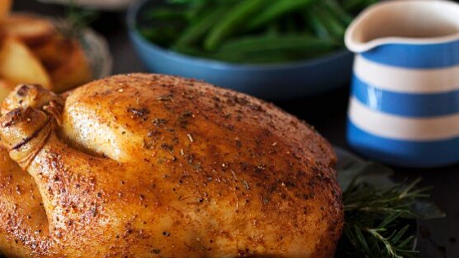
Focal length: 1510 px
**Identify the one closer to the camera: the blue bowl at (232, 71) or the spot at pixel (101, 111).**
spot at pixel (101, 111)

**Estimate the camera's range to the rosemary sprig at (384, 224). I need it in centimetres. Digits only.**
87.8

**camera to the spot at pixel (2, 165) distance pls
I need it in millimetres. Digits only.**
844

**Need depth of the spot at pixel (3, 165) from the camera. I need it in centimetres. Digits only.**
84.4

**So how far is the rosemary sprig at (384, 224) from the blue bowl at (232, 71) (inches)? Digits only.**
9.1

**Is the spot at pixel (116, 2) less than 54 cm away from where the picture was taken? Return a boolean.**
false

